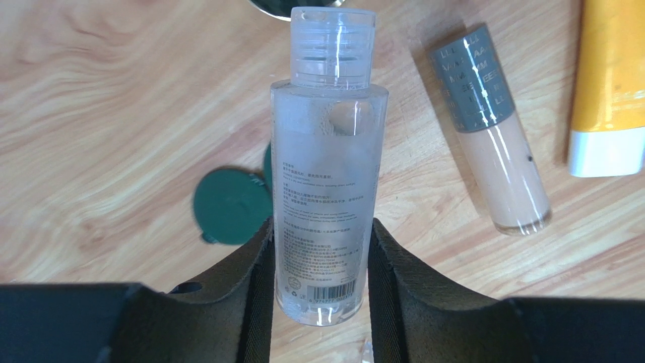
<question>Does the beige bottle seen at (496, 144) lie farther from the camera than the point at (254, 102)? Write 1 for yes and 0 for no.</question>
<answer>0</answer>
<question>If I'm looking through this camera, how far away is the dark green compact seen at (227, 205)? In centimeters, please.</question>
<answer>It's about 21.1 cm away.</answer>
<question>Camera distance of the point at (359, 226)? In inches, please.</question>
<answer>4.7 in, roughly.</answer>
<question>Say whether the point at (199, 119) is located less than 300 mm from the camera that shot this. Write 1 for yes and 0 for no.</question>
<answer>1</answer>
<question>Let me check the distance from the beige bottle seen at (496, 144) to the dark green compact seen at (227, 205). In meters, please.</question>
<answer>I'd say 0.161 m.</answer>
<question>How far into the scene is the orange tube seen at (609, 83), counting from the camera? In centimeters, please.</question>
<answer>Around 16.3 cm.</answer>
